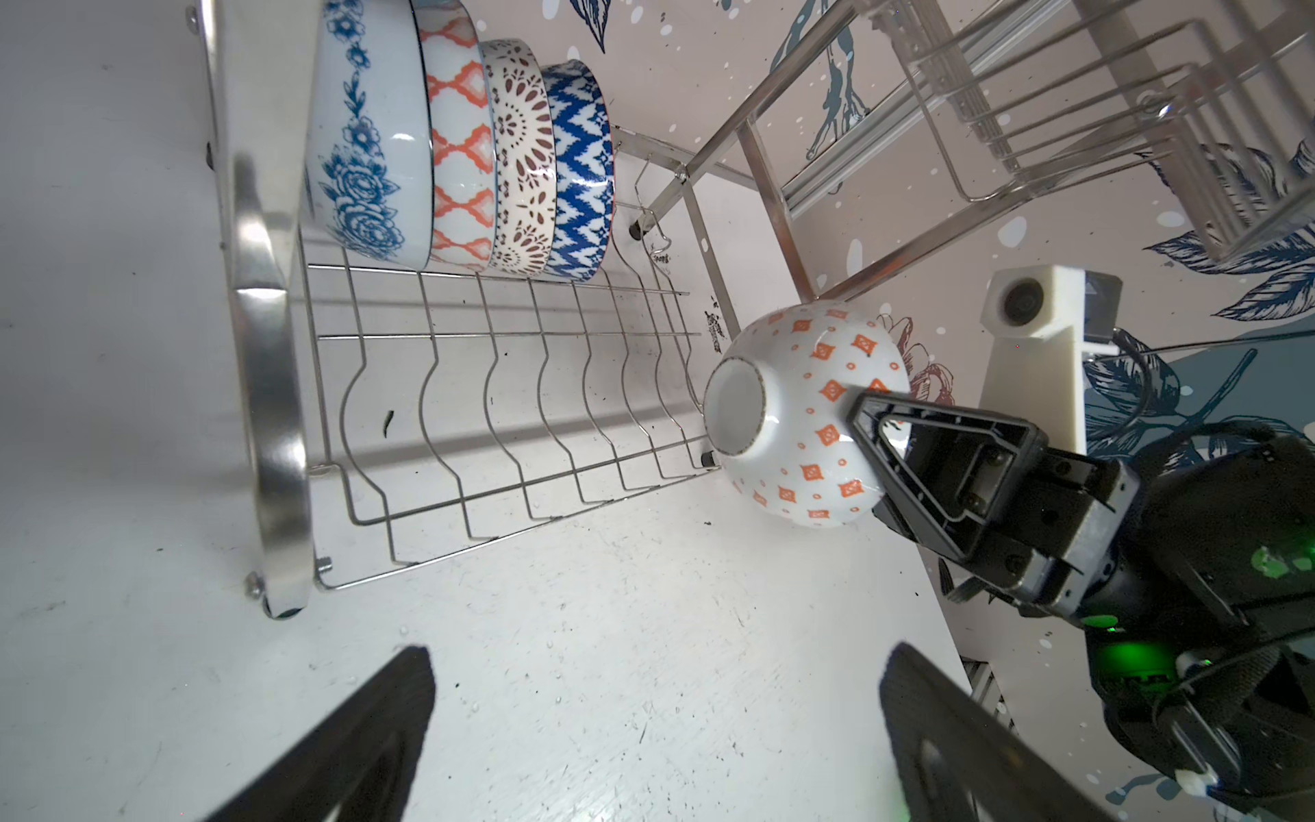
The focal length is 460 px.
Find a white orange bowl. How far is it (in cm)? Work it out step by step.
Pixel: (796, 420)
Opposite edges: (777, 514), (829, 301)
Apparent size = sqrt((829 - 777)^2 + (514 - 301)^2) = 219 px
Actual size: about 10.2 cm
Distance from the camera = focal length * actual size / apparent size = 460 * 10.2 / 219 = 21.4 cm
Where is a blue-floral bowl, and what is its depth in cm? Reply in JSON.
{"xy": [364, 135], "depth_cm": 17.0}
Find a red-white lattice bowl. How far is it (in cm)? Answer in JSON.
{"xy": [459, 142], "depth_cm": 18.8}
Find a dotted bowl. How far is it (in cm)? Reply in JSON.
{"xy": [522, 156], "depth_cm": 21.2}
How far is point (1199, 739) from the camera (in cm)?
21.2
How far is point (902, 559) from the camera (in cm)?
60.2
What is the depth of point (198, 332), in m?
0.23
